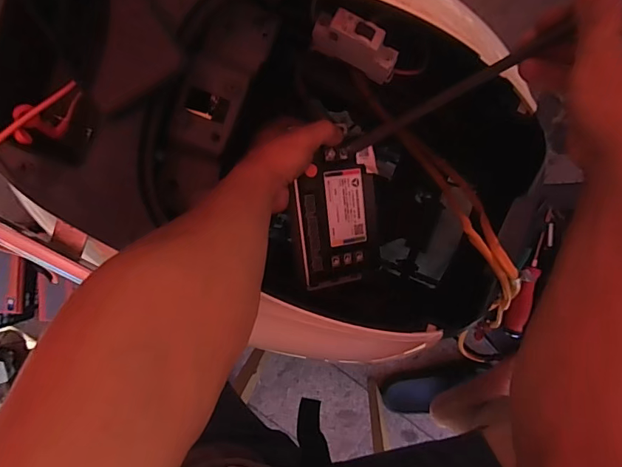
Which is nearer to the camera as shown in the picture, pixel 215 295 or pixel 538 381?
pixel 215 295

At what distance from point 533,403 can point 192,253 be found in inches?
9.16

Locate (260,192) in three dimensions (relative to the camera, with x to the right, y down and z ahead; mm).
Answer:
(-40, -32, 349)

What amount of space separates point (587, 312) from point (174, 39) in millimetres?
335

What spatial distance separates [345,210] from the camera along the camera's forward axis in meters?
0.438

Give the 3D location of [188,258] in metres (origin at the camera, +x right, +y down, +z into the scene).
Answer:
(-0.065, 0.014, 0.233)

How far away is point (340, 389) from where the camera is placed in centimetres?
101.0

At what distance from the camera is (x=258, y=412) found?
1012mm

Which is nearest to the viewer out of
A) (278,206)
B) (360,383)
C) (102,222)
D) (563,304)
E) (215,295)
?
(215,295)

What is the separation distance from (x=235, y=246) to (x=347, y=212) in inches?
7.49

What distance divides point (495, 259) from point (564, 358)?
0.579 feet

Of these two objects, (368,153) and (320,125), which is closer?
(320,125)

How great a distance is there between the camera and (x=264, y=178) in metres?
0.361

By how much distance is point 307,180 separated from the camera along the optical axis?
427 millimetres

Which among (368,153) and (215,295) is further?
(368,153)

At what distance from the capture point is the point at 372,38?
0.357 meters

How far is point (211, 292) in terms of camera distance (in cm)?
23.3

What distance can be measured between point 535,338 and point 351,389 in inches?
30.96

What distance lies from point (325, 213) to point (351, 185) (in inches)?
1.53

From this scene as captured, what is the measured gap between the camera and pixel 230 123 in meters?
0.351

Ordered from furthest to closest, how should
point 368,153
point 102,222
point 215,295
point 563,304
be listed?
point 368,153 → point 102,222 → point 563,304 → point 215,295

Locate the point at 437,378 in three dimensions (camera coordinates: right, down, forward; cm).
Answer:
(28.8, 33.0, 96.3)

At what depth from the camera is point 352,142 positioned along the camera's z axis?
42.4 centimetres
